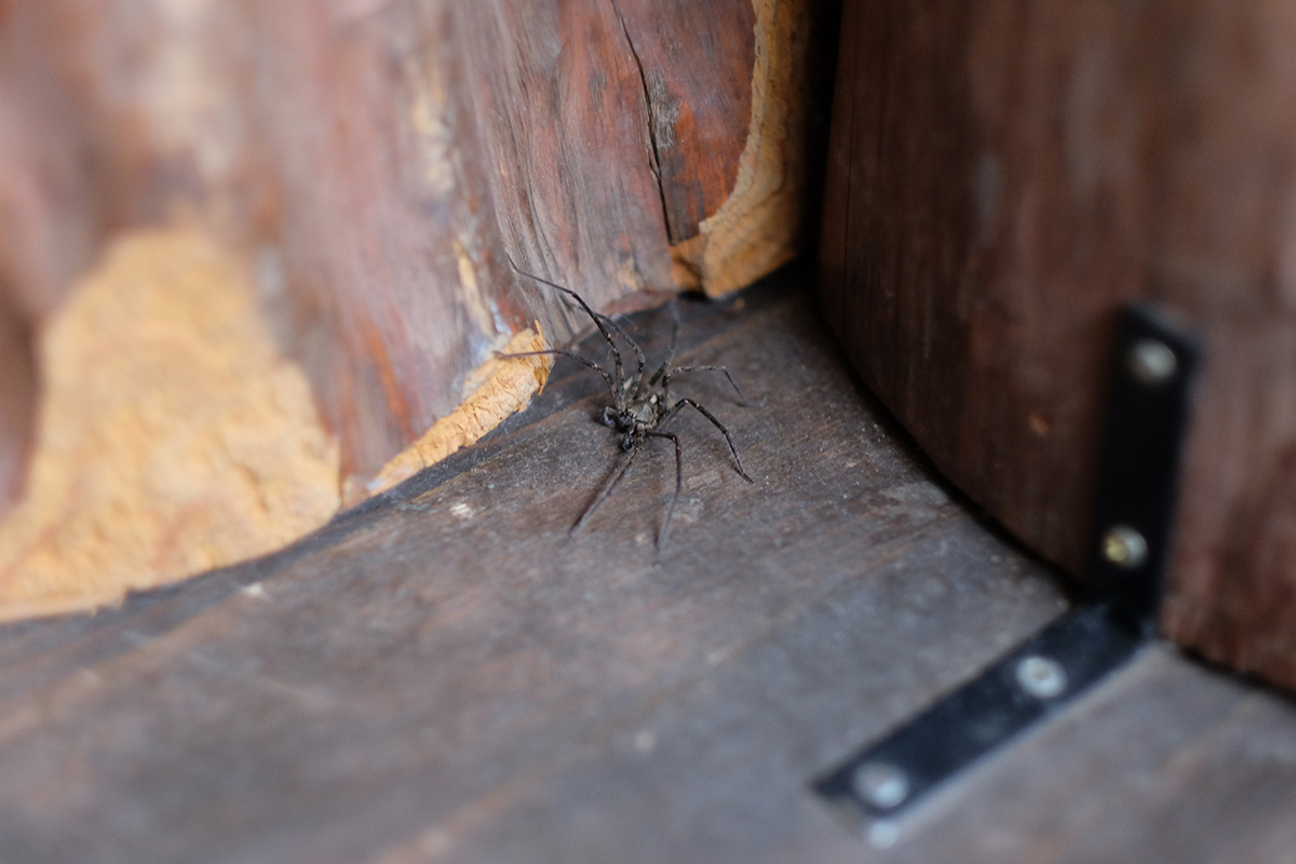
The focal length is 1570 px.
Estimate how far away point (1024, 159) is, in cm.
21.9
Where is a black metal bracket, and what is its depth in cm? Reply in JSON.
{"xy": [1081, 629], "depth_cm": 22.8}
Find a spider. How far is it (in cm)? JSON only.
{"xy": [637, 403], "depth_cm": 28.3}
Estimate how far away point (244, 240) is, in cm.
21.8
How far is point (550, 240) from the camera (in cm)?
27.4
